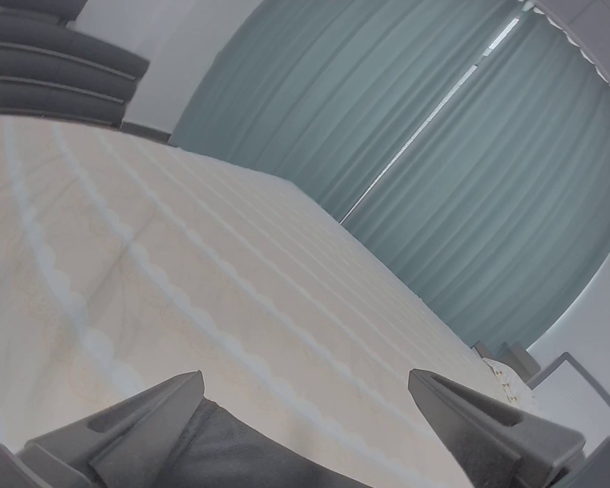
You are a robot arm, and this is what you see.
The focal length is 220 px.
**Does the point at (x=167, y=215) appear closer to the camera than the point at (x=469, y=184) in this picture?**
Yes.

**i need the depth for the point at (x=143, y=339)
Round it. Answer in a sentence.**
The point at (x=143, y=339) sits 12 cm from the camera.

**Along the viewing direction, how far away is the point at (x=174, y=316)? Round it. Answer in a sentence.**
In this image, the depth of the point at (x=174, y=316) is roughly 15 cm.

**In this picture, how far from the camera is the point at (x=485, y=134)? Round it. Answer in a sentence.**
Relative to the camera, the point at (x=485, y=134) sits at a depth of 107 cm.

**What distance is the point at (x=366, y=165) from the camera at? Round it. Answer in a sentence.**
Along the camera's viewing axis, the point at (x=366, y=165) is 132 cm out.

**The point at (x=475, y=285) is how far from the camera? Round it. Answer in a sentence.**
The point at (x=475, y=285) appears at a camera distance of 122 cm.

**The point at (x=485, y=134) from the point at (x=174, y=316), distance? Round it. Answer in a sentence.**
Measured point to point, the point at (x=485, y=134) and the point at (x=174, y=316) are 168 cm apart.

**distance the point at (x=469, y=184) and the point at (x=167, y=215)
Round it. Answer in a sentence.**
Measured point to point, the point at (x=469, y=184) and the point at (x=167, y=215) are 151 cm apart.

